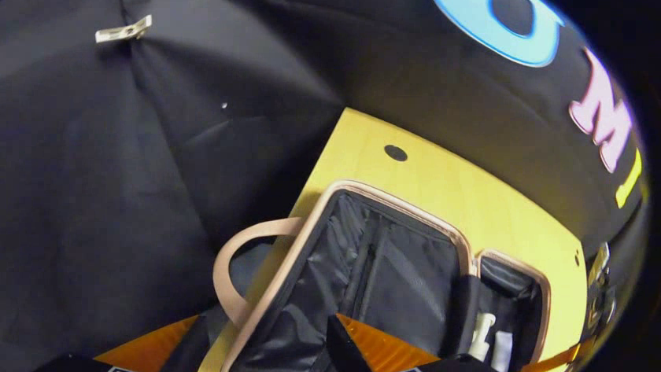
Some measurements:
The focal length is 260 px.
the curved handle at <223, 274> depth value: 8.5 in.
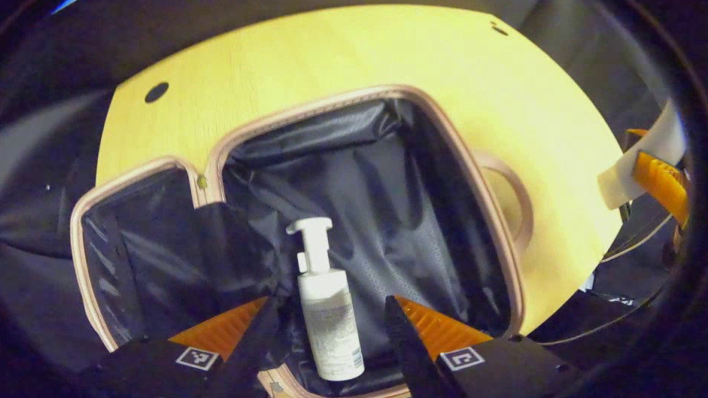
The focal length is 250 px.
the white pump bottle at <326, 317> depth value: 7.0 in.
